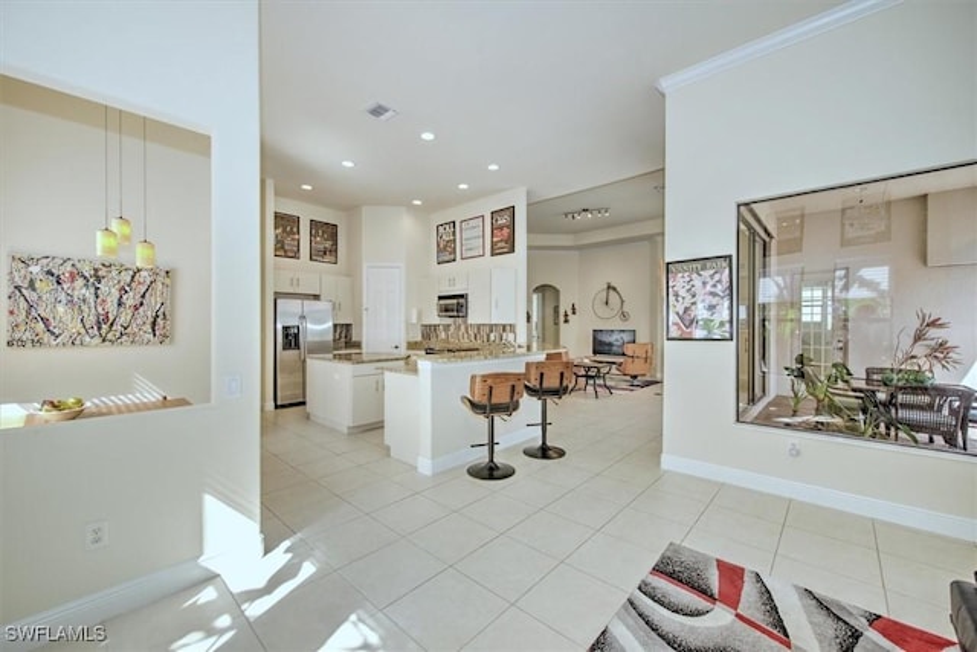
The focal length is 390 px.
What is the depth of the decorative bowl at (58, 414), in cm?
196.9
